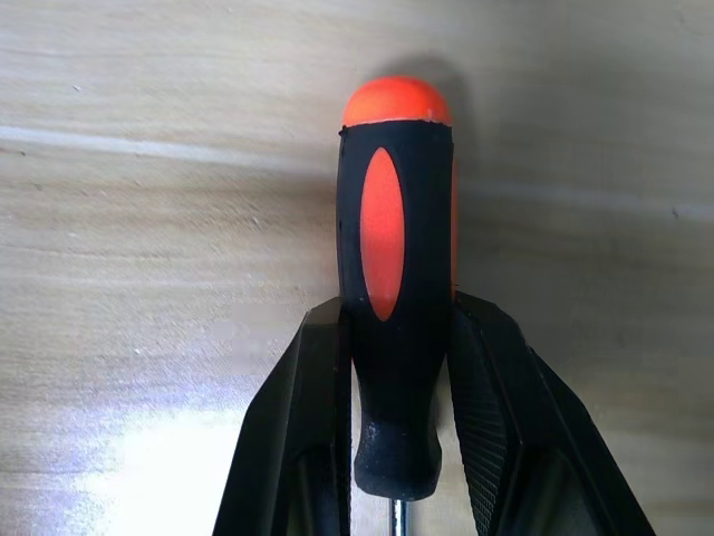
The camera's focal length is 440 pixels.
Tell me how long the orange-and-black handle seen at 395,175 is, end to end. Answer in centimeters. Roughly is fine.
It's 9 centimeters long.
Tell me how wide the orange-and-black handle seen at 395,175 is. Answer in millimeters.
Probably around 23 millimeters.
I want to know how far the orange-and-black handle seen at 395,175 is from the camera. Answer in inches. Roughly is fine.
3 inches.
